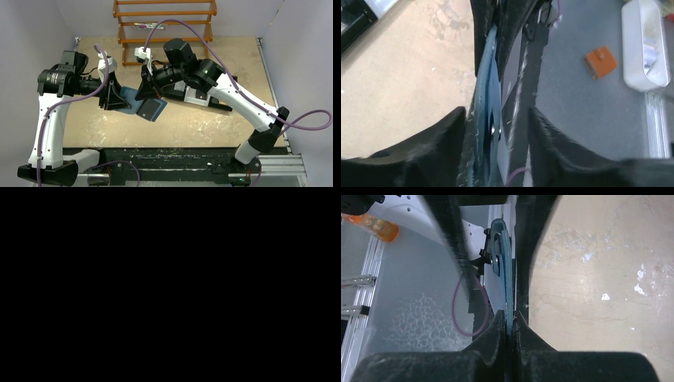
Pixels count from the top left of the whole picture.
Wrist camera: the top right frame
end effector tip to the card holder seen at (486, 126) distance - 36 mm
